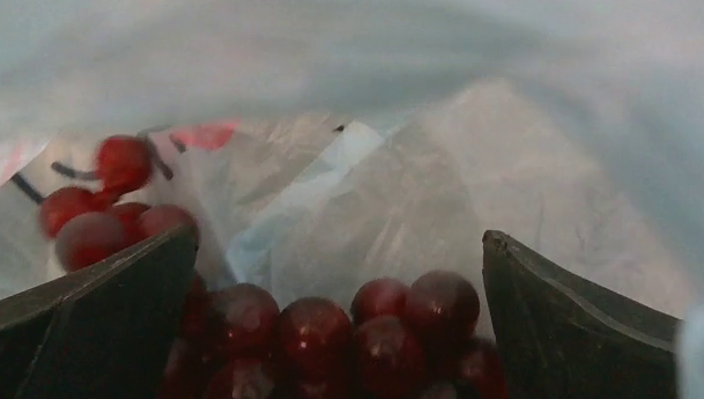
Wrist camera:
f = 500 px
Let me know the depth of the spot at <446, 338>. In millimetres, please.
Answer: 139 mm
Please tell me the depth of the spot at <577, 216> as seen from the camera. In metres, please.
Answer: 0.164 m
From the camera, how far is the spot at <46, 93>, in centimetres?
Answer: 19.0 cm
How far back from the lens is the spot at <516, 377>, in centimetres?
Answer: 11.6 cm
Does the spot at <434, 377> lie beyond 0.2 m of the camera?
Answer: no
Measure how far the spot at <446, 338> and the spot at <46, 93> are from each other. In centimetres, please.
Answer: 17.2 cm
